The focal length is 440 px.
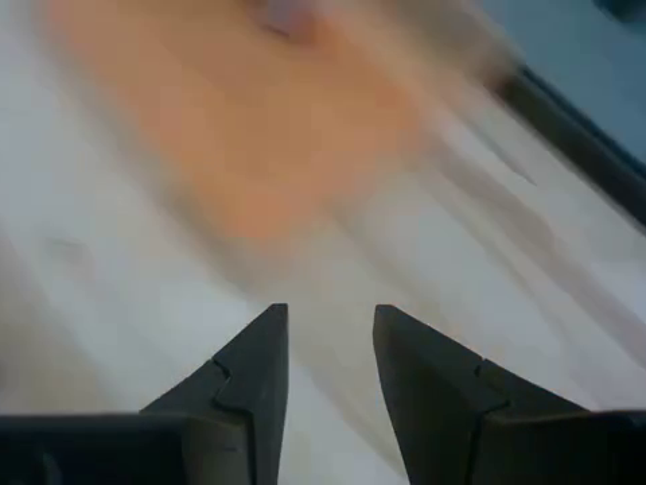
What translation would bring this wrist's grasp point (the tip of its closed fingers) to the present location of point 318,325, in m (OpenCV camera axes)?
(-0.005, 0.022, 0.108)

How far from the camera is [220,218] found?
228mm

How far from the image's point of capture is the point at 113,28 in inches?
10.38

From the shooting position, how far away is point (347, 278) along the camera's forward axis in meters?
0.233

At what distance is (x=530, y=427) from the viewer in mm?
49

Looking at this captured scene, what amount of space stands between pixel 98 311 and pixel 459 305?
0.184 meters

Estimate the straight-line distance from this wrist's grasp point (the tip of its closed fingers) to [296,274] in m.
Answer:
0.117

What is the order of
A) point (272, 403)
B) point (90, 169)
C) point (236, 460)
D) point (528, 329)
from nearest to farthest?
point (236, 460) → point (272, 403) → point (90, 169) → point (528, 329)

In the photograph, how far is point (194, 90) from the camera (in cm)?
26.0

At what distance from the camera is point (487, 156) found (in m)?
0.305

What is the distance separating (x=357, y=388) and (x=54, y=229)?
0.537ft

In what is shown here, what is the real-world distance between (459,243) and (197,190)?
154mm

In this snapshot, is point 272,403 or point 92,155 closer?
point 272,403

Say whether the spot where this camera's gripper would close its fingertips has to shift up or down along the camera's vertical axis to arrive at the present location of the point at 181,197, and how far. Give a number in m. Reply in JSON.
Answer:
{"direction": "up", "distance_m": 0.043}

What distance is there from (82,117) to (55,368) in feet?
0.444

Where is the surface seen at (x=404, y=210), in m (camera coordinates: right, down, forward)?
(0.048, -0.019, 0.264)

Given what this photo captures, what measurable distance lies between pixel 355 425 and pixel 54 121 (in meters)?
0.219

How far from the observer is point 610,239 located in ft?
0.987

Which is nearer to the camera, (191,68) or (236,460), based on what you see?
(236,460)

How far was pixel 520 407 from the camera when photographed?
0.060 meters

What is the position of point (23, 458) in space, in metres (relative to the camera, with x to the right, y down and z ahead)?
(-0.025, 0.018, 0.034)

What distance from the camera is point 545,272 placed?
27.2 cm

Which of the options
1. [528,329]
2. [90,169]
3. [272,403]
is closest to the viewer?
[272,403]

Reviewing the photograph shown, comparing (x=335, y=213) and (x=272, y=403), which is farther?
(x=335, y=213)

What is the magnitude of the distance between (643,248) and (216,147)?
11.25 inches

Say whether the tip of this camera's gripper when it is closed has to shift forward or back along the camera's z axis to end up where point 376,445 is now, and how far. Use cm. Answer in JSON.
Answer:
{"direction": "forward", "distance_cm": 9.0}

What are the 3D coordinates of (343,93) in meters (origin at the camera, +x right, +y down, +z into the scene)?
(0.013, -0.099, 0.293)
